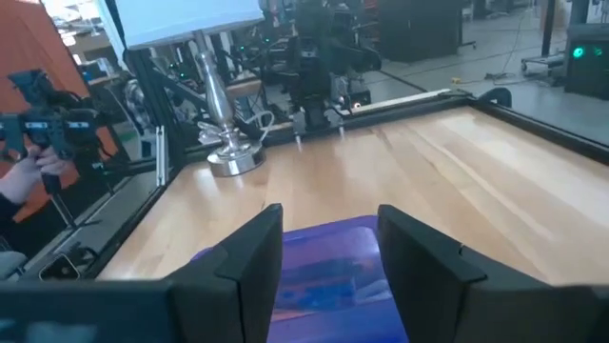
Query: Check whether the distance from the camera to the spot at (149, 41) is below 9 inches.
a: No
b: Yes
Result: a
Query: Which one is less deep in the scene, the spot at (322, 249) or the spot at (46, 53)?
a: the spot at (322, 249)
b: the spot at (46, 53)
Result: a
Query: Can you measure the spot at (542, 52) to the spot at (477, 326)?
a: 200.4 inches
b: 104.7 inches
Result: a
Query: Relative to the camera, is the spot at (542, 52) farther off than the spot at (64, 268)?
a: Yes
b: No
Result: a
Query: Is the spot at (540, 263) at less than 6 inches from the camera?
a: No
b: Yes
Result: a
